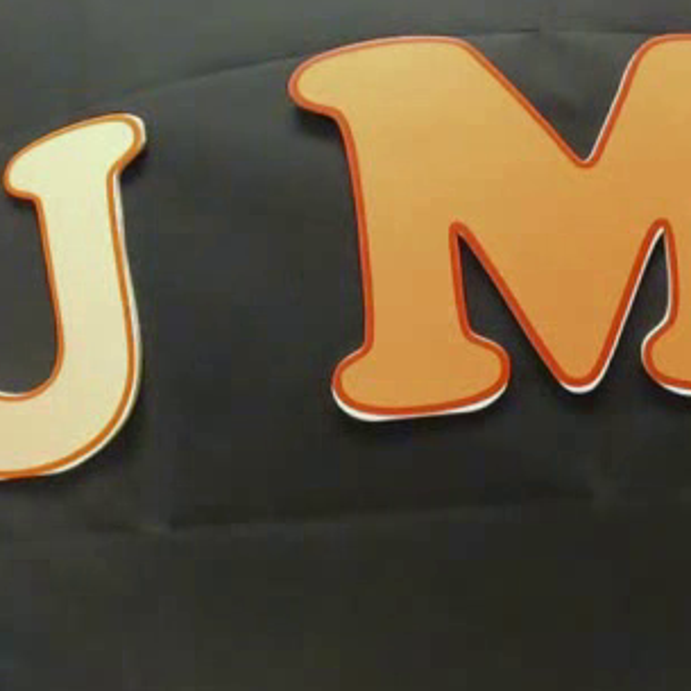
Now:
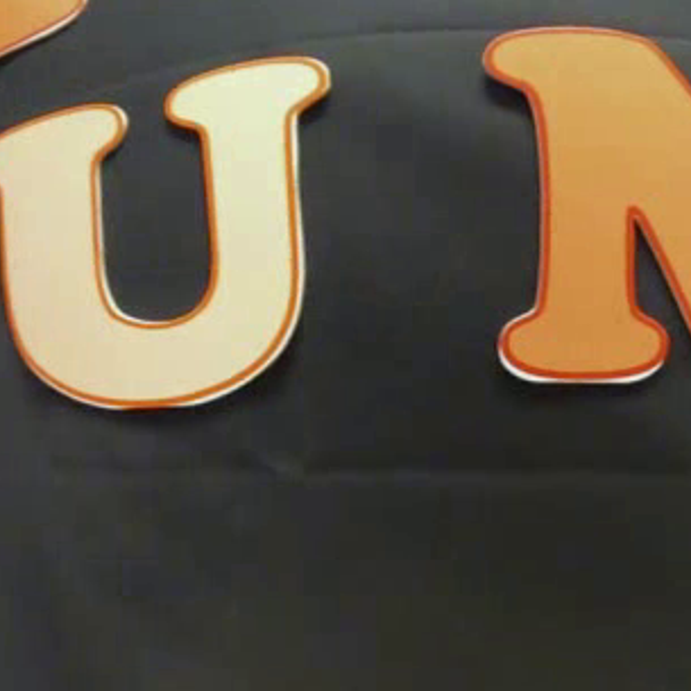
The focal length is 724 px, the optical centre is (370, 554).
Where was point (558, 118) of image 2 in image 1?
[367, 140]
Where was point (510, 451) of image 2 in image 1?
[367, 493]
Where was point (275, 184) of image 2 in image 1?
[104, 247]
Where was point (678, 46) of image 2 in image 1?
[498, 42]
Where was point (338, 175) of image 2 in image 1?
[164, 228]
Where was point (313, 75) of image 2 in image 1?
[130, 131]
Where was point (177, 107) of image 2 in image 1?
[14, 178]
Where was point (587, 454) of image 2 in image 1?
[443, 487]
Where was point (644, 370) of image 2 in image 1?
[488, 395]
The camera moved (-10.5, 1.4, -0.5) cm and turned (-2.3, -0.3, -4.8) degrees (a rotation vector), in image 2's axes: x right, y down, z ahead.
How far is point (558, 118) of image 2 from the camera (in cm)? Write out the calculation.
Same point in image 1: (367, 140)
Lens distortion: too large to triangulate
Depth ≈ 43.6 cm
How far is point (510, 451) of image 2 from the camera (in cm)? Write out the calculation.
Same point in image 1: (367, 493)
Lens distortion: too large to triangulate
Depth ≈ 54.2 cm
